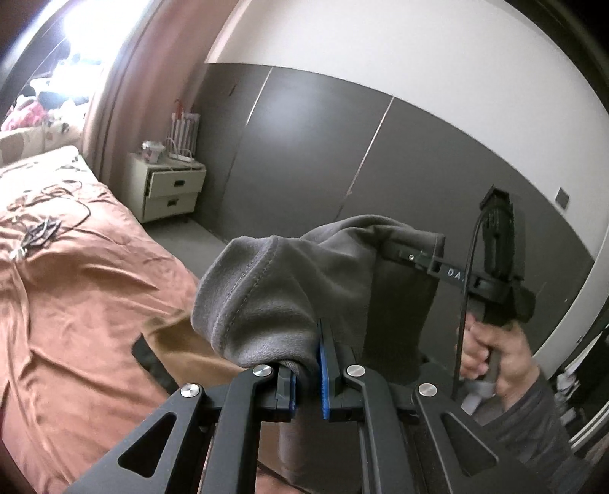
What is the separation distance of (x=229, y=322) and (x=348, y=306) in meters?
0.071

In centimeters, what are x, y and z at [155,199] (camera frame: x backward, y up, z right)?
(-101.9, 33.3, -79.7)

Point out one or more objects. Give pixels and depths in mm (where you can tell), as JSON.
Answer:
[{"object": "tan cloth", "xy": [179, 342], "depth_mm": 254}, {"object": "bed", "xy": [76, 285]}, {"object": "grey fleece garment", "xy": [267, 289], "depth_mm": 106}]

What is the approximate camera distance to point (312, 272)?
4.91 inches

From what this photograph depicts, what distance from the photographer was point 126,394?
0.661ft

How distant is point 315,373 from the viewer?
93mm

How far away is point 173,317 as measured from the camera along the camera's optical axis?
0.273 m

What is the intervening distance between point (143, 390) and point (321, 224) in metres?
0.978

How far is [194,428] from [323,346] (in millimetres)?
62

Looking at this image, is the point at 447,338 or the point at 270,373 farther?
the point at 447,338

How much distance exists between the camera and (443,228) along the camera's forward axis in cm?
87.3

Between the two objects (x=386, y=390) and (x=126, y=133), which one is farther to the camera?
(x=126, y=133)

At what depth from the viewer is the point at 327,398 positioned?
7.0cm

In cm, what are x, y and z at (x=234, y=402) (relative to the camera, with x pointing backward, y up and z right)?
(-6.2, -4.4, -2.2)

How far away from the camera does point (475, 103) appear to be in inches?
25.19

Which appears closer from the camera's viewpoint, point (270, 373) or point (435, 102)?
point (270, 373)

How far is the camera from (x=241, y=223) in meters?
1.254

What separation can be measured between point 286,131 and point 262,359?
1.151 meters
